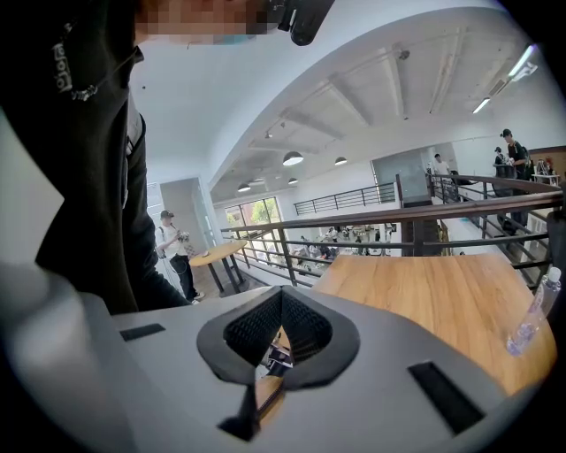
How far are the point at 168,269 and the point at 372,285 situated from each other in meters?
3.12

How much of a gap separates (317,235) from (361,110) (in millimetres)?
6241

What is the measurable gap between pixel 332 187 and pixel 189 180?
19.578 ft

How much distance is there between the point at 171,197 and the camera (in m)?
2.48

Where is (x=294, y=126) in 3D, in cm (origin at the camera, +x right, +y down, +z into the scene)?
(31.2, -320.0, 377.4)

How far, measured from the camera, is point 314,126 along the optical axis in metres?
3.94

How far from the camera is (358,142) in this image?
15.828 feet

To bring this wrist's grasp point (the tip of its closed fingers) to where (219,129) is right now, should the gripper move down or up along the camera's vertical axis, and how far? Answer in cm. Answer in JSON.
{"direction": "up", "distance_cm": 166.6}

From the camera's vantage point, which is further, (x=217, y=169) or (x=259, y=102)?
(x=217, y=169)

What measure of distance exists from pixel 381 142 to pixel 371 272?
6192 mm

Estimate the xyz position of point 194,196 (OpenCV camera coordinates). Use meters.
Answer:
(-2.283, -0.695, 2.972)

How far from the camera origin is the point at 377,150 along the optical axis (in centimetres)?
448.1

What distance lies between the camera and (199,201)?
9.377 feet

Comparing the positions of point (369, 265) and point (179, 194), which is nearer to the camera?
point (369, 265)

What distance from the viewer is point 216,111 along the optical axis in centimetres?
180.7

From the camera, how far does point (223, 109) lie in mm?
1635

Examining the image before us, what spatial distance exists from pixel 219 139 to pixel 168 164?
1418 mm

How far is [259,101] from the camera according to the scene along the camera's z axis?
105.4 centimetres

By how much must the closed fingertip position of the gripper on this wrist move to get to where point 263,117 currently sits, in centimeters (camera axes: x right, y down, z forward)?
(-21.3, -115.8, 104.7)

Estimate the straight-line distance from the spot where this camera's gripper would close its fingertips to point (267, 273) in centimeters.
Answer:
219.1

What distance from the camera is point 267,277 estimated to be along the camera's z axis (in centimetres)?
205.6

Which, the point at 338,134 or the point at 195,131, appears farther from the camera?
the point at 338,134

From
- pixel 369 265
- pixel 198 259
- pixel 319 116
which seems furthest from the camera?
pixel 319 116

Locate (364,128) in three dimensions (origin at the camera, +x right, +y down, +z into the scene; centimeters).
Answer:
(338.4, -403.2, 441.9)

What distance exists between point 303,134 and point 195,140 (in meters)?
3.71

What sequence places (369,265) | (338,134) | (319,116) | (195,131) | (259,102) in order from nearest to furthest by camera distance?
1. (369,265)
2. (259,102)
3. (195,131)
4. (319,116)
5. (338,134)

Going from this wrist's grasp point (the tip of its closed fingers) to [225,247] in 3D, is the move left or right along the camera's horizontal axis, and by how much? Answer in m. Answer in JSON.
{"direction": "left", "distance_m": 0.968}
